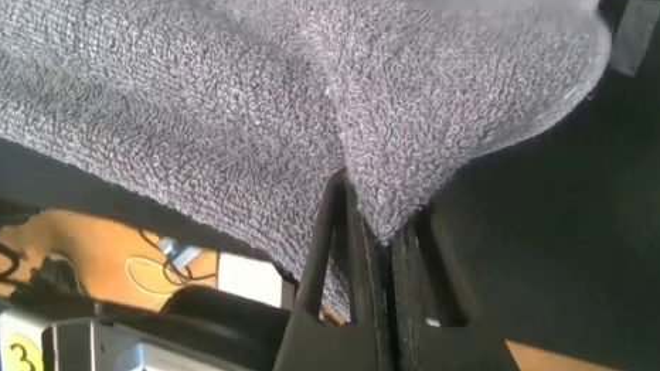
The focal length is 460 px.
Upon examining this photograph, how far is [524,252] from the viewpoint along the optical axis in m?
0.25

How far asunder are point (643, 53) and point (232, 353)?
352 millimetres

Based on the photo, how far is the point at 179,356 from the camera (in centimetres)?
37.7

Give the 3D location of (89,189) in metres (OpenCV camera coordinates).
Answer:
(-0.176, 0.003, 0.338)

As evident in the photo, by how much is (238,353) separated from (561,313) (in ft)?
0.85

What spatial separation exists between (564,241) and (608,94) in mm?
78

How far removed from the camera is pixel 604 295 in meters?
0.24

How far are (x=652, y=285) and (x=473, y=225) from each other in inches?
3.75

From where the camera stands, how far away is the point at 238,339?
410 millimetres

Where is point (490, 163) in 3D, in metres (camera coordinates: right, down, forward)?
(0.084, -0.011, 0.239)

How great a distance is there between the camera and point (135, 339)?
15.34 inches

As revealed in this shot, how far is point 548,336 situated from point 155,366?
304mm

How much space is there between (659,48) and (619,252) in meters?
0.10

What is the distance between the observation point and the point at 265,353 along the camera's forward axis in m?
0.40

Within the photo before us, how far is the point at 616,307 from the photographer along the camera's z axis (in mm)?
243

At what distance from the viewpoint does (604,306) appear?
0.806ft

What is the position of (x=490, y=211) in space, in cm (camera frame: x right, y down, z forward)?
(8.7, 1.4, 24.7)

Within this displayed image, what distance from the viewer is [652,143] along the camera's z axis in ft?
0.69
